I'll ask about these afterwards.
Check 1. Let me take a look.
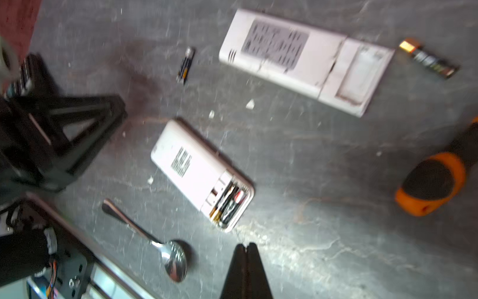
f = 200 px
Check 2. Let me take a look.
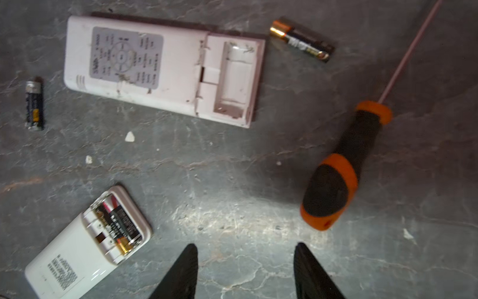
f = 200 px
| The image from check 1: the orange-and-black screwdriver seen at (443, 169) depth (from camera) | 13.3 centimeters. |
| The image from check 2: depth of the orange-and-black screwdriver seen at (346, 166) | 11.5 centimeters. |
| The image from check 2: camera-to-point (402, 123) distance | 12.5 centimeters. |
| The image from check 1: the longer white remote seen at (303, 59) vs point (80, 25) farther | Point (80, 25). |
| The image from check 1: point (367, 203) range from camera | 16.8 centimeters. |
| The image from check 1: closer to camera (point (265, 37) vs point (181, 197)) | Point (265, 37). |
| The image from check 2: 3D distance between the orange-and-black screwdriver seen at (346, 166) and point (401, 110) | 5.4 centimeters. |
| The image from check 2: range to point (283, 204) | 14.8 centimeters. |
